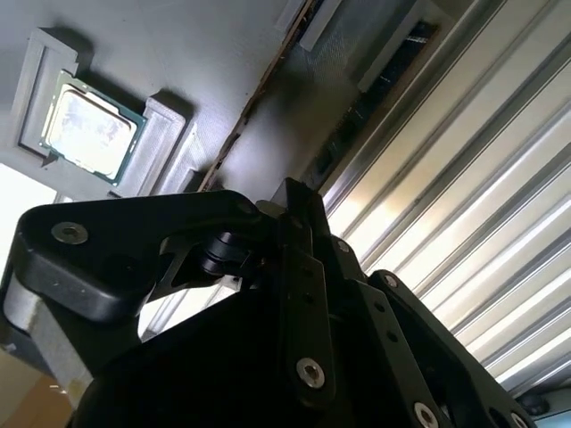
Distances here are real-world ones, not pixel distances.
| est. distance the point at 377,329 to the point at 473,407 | 2.5 centimeters. |
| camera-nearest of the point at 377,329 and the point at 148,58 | The point at 377,329. |
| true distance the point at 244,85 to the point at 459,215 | 12.7 centimeters. |
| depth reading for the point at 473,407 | 7.5 centimeters. |
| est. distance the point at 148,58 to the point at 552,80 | 17.5 centimeters. |
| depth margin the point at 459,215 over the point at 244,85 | 3.4 centimeters. |
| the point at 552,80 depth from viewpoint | 15.3 centimeters. |
